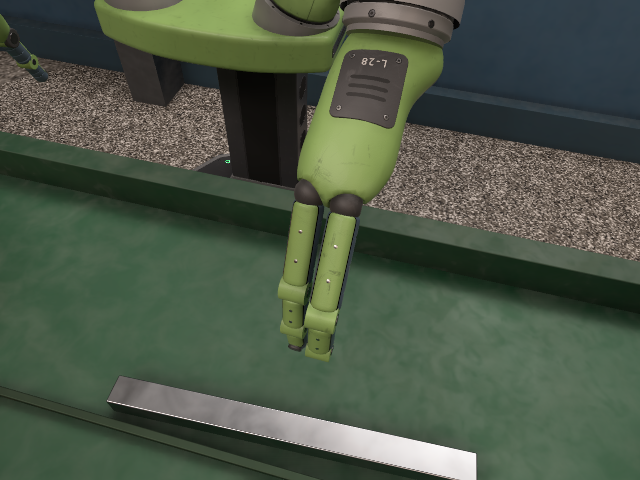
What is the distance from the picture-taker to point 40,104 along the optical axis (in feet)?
7.72

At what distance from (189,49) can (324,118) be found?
33.14 inches

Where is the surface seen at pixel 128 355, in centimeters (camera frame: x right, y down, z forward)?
(-23.5, 14.2, 58.1)

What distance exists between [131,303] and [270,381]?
8.61 inches

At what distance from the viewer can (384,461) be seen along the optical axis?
19.03 inches

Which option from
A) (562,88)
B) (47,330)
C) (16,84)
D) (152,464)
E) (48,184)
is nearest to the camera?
(152,464)

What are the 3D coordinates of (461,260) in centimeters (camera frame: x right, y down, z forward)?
(19.4, 2.8, 64.8)

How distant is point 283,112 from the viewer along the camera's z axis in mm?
1397

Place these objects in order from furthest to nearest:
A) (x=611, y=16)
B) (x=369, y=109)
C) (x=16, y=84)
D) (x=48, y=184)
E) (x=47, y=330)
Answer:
(x=16, y=84) > (x=611, y=16) > (x=48, y=184) > (x=47, y=330) > (x=369, y=109)

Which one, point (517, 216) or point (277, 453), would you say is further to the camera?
point (517, 216)

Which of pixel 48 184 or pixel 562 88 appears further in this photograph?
pixel 562 88

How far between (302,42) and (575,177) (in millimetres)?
1675

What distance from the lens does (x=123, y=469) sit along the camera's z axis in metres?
0.50

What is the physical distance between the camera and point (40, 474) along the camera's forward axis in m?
0.49

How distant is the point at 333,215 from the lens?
243mm

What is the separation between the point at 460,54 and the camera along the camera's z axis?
6.849 feet

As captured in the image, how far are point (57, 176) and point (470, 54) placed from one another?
185.7cm

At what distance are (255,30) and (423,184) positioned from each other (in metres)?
1.27

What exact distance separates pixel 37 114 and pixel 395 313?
2.34 meters

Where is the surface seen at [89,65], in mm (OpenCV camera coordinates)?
(-1257, -951, 2577)

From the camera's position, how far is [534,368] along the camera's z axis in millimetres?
585

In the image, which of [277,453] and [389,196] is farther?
[389,196]

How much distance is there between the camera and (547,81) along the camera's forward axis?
207.9 cm
